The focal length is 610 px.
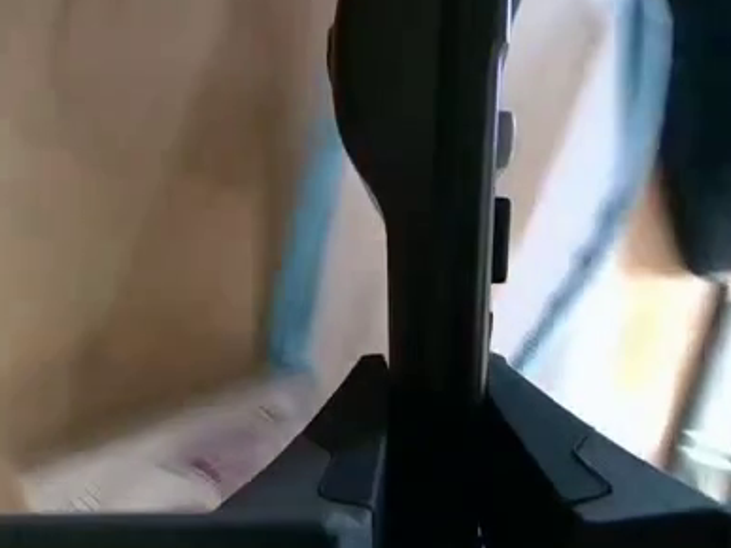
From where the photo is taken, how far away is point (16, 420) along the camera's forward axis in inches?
6.36

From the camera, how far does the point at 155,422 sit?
0.187 metres

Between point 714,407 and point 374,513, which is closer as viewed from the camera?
point 374,513

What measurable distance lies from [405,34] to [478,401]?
4.9cm

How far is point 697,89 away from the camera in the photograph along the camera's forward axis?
39.0 cm

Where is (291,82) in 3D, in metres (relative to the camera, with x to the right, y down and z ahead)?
(-0.026, -0.068, 0.219)

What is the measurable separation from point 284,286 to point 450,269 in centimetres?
14.5

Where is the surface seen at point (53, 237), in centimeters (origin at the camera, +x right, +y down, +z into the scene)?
(-8.5, -1.0, 16.8)

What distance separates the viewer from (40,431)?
165 millimetres

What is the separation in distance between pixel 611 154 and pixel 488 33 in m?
0.334

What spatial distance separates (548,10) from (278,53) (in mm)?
159

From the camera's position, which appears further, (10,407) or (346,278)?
(346,278)

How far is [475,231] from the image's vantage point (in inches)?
3.08

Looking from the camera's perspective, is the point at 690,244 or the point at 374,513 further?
the point at 690,244

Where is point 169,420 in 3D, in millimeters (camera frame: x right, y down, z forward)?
(-61, 45, 190)

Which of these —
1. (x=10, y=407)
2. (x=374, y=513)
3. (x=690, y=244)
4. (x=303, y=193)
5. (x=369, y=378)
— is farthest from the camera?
(x=690, y=244)

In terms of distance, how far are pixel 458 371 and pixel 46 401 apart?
133mm

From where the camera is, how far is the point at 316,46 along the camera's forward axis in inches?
8.92

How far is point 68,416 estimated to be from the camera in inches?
6.69

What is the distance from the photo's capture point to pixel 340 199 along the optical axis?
0.235 meters

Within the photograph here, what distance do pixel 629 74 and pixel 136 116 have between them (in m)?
0.310

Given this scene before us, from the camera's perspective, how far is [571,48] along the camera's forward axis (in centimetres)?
32.4

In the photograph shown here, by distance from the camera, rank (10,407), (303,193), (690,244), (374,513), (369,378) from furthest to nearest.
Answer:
(690,244) > (303,193) > (10,407) > (369,378) > (374,513)
